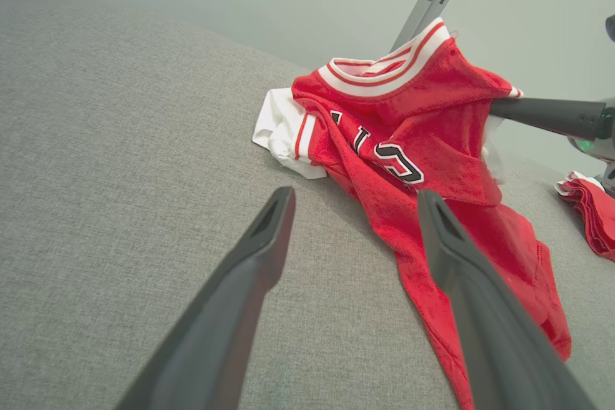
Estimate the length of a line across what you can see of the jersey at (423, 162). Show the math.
Actual size: about 34.6 cm
Edges: (343, 58), (569, 353)
Size in the image = sqrt((569 - 343)^2 + (353 - 58)^2) = 372 px
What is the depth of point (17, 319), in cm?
14.8
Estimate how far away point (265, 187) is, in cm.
25.7
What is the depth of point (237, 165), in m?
0.258
